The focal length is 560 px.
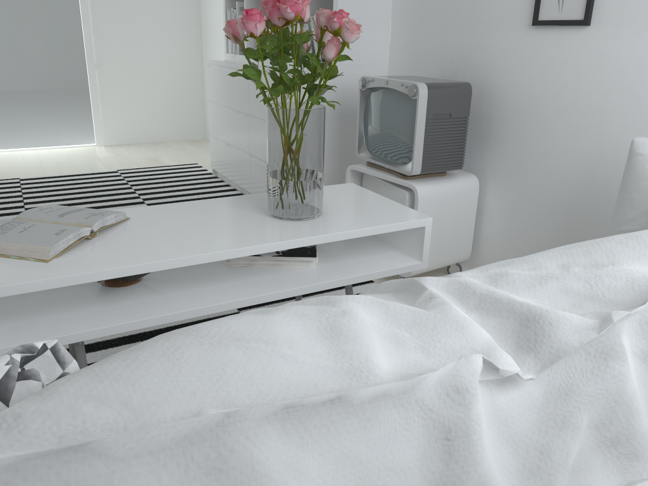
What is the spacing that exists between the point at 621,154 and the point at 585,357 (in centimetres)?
174

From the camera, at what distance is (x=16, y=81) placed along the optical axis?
9.50 m

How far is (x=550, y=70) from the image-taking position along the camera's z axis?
6.57ft

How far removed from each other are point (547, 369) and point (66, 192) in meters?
3.84

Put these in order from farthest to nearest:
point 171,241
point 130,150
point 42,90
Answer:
point 42,90 > point 130,150 > point 171,241

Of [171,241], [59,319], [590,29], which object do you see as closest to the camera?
[59,319]

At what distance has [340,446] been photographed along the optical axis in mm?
236

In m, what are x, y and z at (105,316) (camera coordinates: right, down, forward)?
(-0.51, 0.17, 1.31)

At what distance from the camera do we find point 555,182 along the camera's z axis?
6.74ft

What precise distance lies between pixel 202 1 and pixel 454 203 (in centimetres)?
391

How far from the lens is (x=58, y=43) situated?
962cm

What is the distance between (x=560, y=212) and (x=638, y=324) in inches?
73.3

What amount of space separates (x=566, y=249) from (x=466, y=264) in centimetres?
219

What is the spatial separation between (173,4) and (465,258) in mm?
4003

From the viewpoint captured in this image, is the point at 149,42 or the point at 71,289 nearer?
the point at 71,289

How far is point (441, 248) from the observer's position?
91.4 inches

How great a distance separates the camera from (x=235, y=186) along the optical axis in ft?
12.8

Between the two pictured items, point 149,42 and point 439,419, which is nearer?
point 439,419

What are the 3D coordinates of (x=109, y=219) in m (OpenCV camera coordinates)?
(-0.56, -0.06, 1.47)

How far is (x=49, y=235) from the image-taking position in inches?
51.7

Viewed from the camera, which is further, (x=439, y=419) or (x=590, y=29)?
(x=590, y=29)

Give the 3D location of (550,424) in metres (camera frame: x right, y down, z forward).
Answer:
(0.12, 0.10, 0.31)

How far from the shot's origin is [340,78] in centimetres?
273
